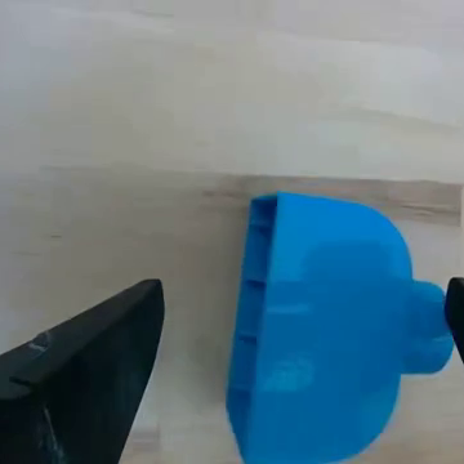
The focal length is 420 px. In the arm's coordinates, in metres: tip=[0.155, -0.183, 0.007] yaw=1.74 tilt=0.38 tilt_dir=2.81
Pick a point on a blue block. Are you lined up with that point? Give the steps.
Blue block: pixel (316, 328)
Spot straight below the gripper: (316, 299)
Gap right in the picture: about -0.003 m
Gap up in the picture: about -0.005 m
Picture right, in the arm's axes = (cos(yaw), sin(yaw)) = (cos(1.74), sin(1.74)) = (-0.168, 0.986)
Picture up, in the arm's axes = (-sin(yaw), cos(yaw)) = (-0.986, -0.168)
Move = gap right * picture right + gap up * picture up = -0.003 * (-0.168, 0.986) + (-0.005) * (-0.986, -0.168) = (0.005, -0.002) m
Target = tip + move = (0.155, -0.183) + (0.005, -0.002) = (0.160, -0.185) m
Distance to move = sqrt(0.005^2 + (-0.002)^2) = 0.005 m
Lined up (within 0.02 m)? 0.005 < 0.02, so yes
